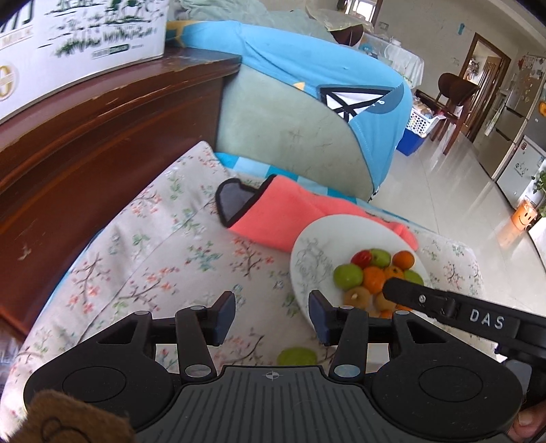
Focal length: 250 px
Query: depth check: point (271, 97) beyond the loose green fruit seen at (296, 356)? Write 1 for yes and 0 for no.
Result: 1
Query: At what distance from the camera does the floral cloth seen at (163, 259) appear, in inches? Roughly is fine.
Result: 10 in
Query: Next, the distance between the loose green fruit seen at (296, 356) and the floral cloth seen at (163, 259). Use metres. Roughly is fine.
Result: 0.17 m
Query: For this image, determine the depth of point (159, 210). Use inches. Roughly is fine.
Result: 11 in
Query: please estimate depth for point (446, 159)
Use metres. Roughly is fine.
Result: 1.90 m
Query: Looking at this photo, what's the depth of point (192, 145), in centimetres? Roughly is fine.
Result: 37 cm
